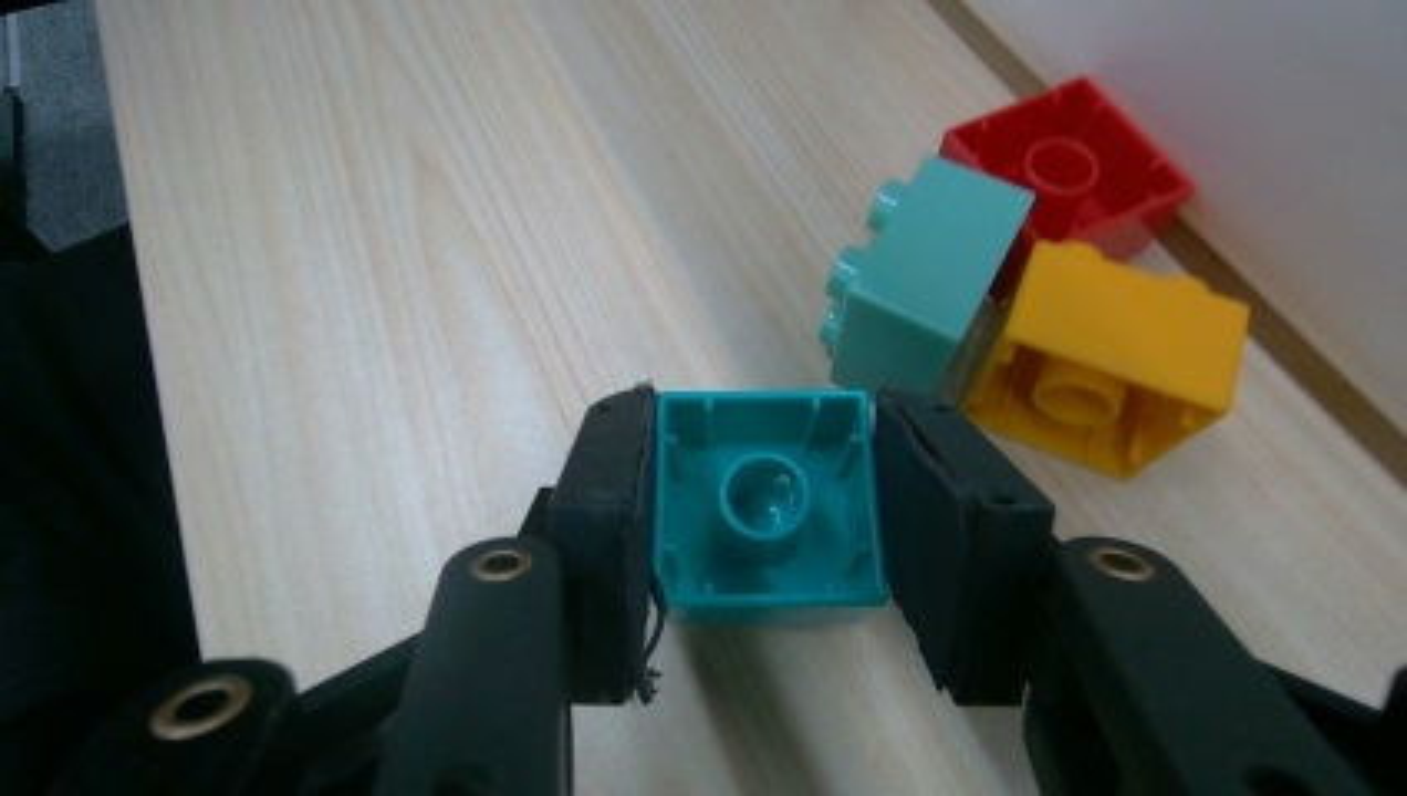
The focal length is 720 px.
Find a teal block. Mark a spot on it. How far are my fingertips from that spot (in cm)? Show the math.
Where the fingertips would meet: pixel (759, 439), depth ~ 11.2 cm
Teal block: pixel (907, 286), depth ~ 11.0 cm
Forward = object depth - fingertip depth = 11.0 - 11.2 = -0.2 cm
Right of the fingertips ~ 2.3 cm
Down from the fingertips ~ -2.3 cm
Total distance = sqrt(forward**2 + right**2 + down**2) = sqrt((-0.2)**2 + 2.3**2 + (-2.3)**2) = 3.3 cm
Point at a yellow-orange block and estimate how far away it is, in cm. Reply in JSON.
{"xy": [1106, 379], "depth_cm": 10.8}
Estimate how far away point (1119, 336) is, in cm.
10.4
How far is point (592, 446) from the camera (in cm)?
8.3
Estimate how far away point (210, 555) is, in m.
0.132
